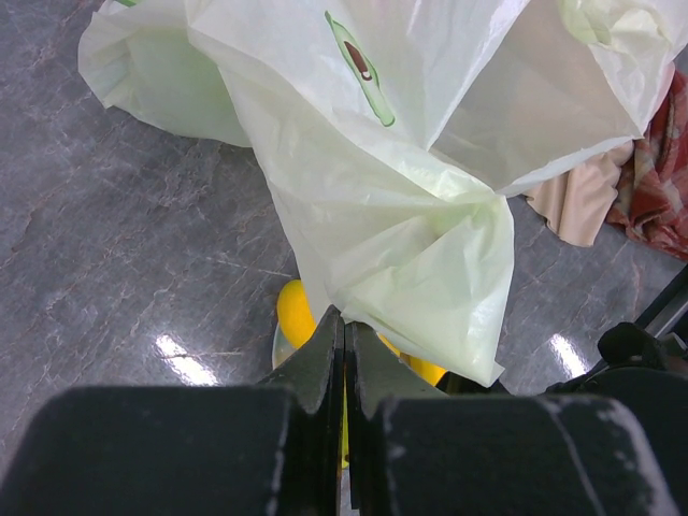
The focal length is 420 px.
### Tell me: the spot at (x=252, y=287) or the spot at (x=611, y=167), which is nearer the camera?
spot at (x=252, y=287)

### Depth estimate for the spot at (x=284, y=182), please. Report lengths in cm. Just the number.
15.7

### Would you say the spot at (x=509, y=338) or the spot at (x=342, y=311) is farther from the camera?
spot at (x=509, y=338)

### How far away from the viewer does the spot at (x=423, y=275) sit? Report lengths in cm. Just the number.
12.8

### I'd like the distance from the camera to the spot at (x=671, y=316). Report lengths in cm. Just the number.
54.6

### Let me check the distance from the spot at (x=423, y=275) to the spot at (x=611, y=167). Report lengths in cm. Just the number.
47.8

